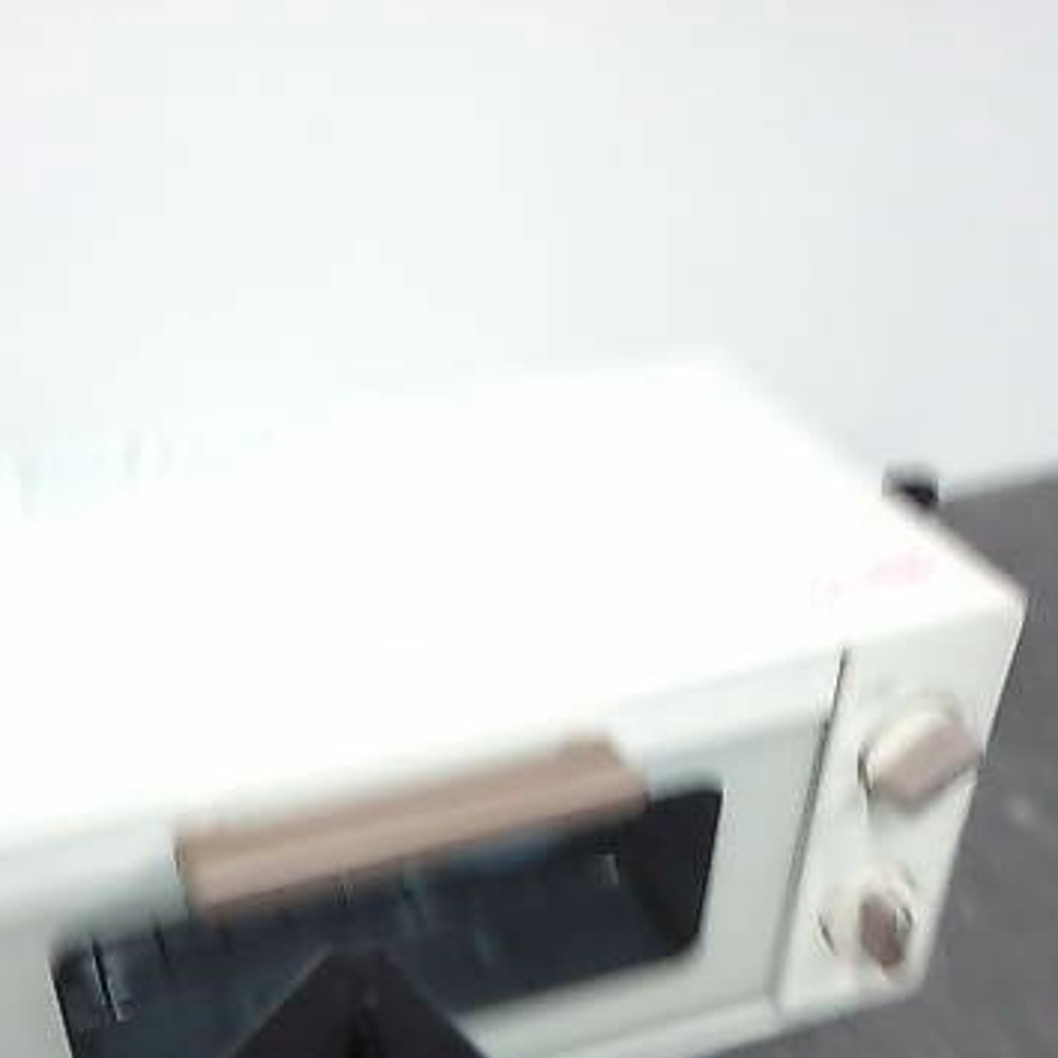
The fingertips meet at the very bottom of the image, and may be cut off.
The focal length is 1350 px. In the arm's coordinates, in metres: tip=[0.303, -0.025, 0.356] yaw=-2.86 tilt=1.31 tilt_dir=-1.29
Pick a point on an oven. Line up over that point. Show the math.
Oven: pixel (422, 763)
Spot straight below the gripper: below the picture
Gap right in the picture ~ 0.016 m
Gap up in the picture ~ 0.229 m
Picture right, in the arm's axes = (cos(yaw), sin(yaw)) = (cos(-2.86), sin(-2.86)) = (-0.961, -0.278)
Picture up, in the arm's axes = (-sin(yaw), cos(yaw)) = (0.278, -0.961)
Move = gap right * picture right + gap up * picture up = 0.016 * (-0.961, -0.278) + 0.229 * (0.278, -0.961) = (0.048, -0.225) m
New position = tip + move = (0.303, -0.025) + (0.048, -0.225) = (0.351, -0.250) m
Distance to move = sqrt(0.048**2 + (-0.225)**2) = 0.230 m
Lined up before moving (within 0.02 m)? 0.230 >= 0.02, so no
